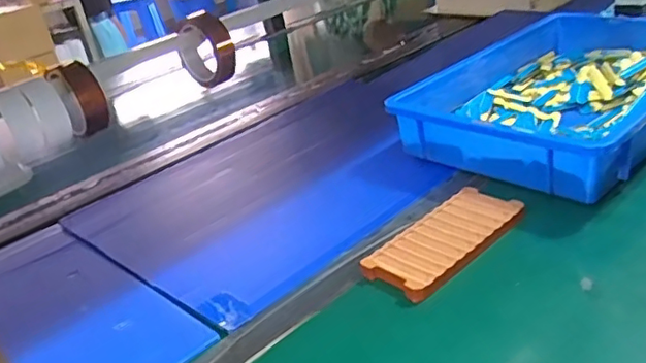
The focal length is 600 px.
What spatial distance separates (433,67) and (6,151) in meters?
0.85

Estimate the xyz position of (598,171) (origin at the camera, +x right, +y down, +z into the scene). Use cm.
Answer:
(27.5, -1.0, 60.6)

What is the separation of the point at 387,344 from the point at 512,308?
113mm

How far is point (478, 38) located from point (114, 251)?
938 millimetres

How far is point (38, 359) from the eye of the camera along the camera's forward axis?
560 millimetres

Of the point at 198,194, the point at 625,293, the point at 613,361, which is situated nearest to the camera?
the point at 613,361

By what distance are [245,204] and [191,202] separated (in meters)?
0.07

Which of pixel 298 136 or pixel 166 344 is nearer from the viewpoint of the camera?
pixel 166 344

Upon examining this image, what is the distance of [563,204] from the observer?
2.119 feet

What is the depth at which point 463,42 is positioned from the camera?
4.302ft

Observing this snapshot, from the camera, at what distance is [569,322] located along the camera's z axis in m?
0.49

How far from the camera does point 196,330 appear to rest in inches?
21.89

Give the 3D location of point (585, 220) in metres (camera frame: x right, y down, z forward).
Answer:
(0.267, 0.039, 0.616)

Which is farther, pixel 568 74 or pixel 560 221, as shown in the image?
pixel 568 74

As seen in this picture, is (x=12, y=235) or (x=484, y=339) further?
(x=12, y=235)

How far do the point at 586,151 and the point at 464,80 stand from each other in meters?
0.39

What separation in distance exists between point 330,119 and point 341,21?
71.48 inches

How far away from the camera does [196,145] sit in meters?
0.98

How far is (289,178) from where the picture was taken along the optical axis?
2.700ft

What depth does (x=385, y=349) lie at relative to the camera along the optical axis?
0.51 m

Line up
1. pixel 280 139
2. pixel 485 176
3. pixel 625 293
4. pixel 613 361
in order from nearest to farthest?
pixel 613 361 → pixel 625 293 → pixel 485 176 → pixel 280 139

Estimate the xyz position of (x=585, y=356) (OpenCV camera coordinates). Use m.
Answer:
(0.200, 0.133, 0.461)

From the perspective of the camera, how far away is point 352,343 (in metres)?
0.52
